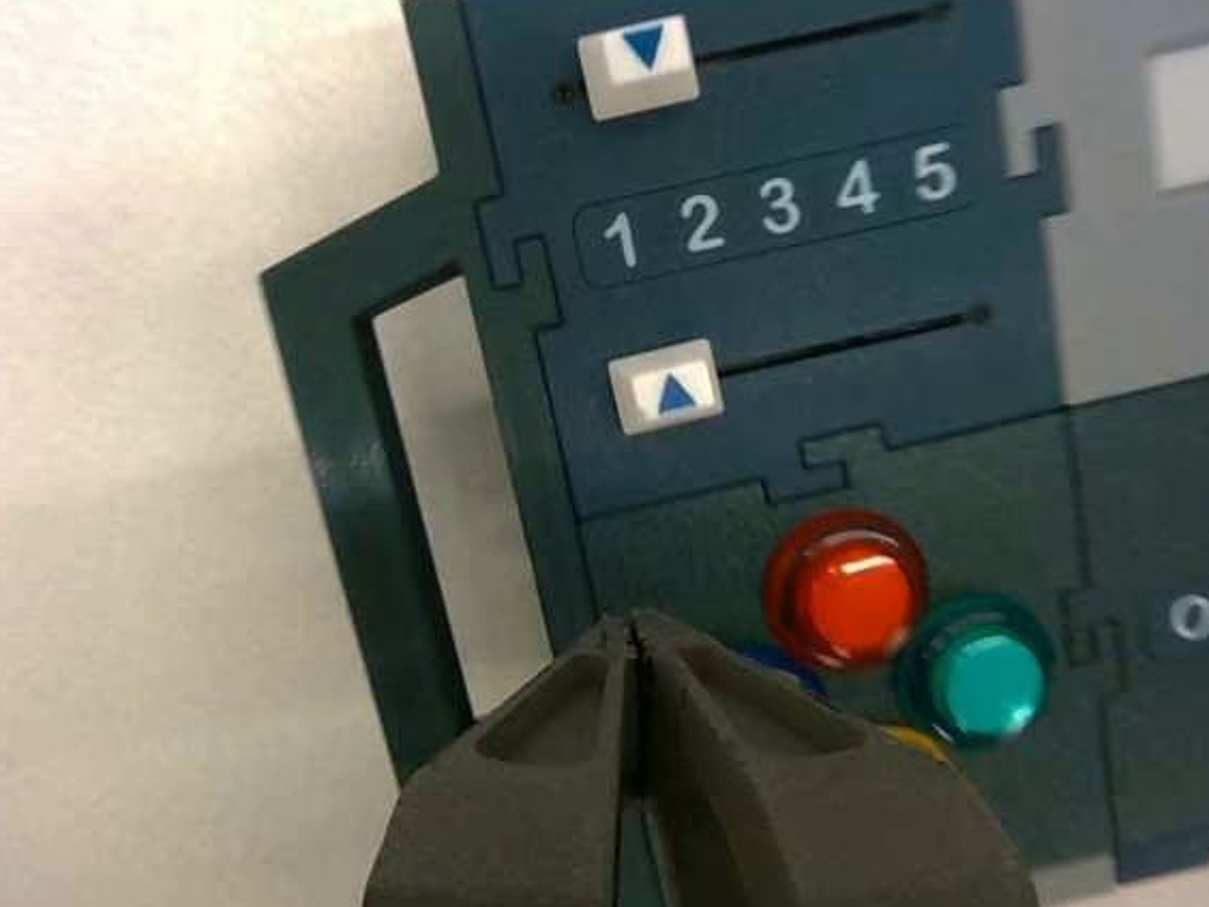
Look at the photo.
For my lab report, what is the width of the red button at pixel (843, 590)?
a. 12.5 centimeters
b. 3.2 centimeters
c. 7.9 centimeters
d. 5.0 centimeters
b
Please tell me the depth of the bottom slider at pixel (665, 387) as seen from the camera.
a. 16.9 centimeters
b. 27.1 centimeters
a
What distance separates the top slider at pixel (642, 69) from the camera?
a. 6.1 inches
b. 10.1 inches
a
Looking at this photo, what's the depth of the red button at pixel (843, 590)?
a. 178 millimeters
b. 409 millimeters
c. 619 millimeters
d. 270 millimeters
a
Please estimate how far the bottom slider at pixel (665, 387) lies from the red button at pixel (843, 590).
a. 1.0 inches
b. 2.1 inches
b
